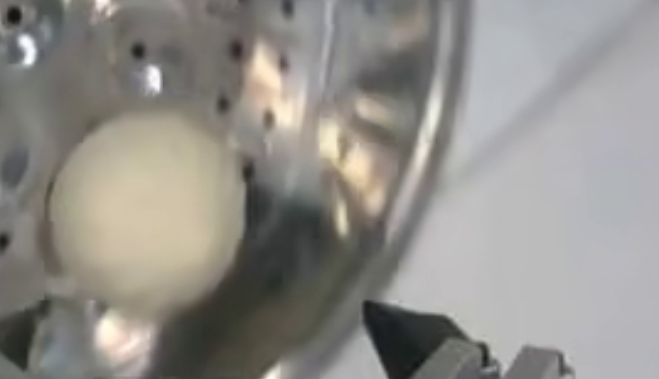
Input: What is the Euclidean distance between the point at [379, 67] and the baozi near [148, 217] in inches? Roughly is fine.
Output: roughly 4 inches
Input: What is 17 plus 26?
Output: It's 43.
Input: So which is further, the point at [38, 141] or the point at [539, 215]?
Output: the point at [539, 215]
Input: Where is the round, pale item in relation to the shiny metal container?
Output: It is inside the metal container, resting on the surface with holes in it.
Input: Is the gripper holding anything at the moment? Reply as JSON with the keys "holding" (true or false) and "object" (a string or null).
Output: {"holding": false, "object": null}
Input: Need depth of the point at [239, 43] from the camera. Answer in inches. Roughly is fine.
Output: roughly 13 inches
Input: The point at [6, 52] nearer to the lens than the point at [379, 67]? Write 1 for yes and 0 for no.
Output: 1
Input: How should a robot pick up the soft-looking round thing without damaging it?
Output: Open the fingers wide enough to go around its sides, then close them gently so that it isn't squashed.
